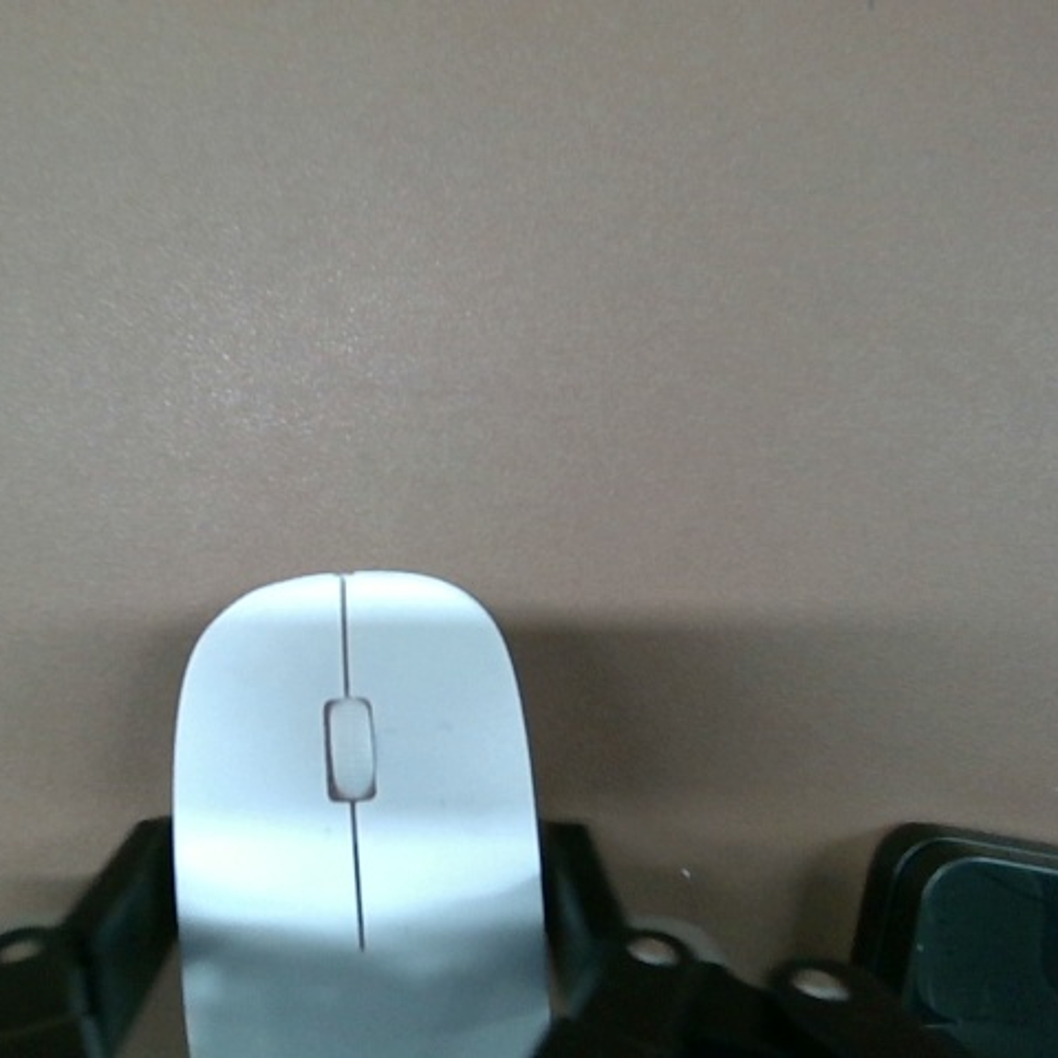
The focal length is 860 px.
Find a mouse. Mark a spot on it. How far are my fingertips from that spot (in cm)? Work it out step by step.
Where the fingertips would meet: at (361, 861), depth: about 16.4 cm
Mouse: at (355, 832), depth: about 13.4 cm
Ahead = object depth - fingertip depth = 13.4 - 16.4 = -3.0 cm
Right of the fingertips: about 0.1 cm
Down from the fingertips: about -1.6 cm
Straight-line distance = sqrt(ahead^2 + right^2 + down^2) = sqrt((-3.0)^2 + 0.1^2 + (-1.6)^2) = 3.4 cm
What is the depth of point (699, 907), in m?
0.160
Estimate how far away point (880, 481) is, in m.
0.157
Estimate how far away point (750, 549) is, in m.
0.158
